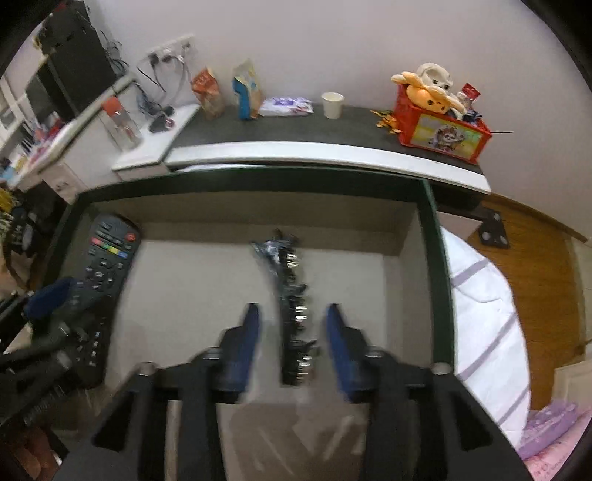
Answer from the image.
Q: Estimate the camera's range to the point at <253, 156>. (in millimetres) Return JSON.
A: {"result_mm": 645}
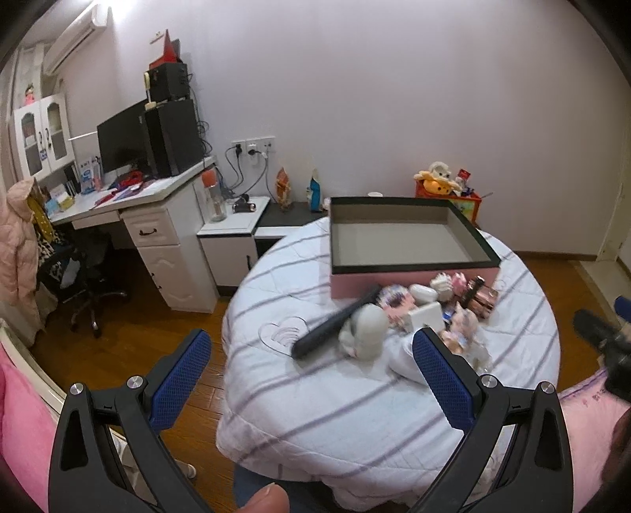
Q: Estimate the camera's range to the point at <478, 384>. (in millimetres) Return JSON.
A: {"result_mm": 61}
